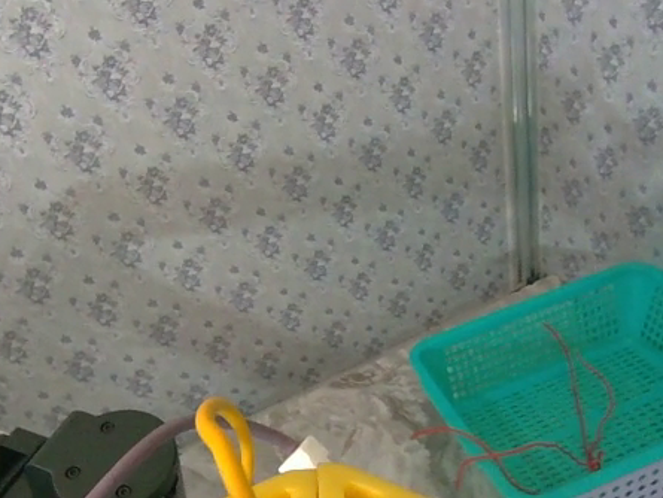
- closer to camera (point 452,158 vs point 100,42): point 100,42
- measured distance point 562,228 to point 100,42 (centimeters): 69
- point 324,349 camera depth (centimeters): 91
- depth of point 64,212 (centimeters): 66
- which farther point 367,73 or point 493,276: point 493,276
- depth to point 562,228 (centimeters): 91
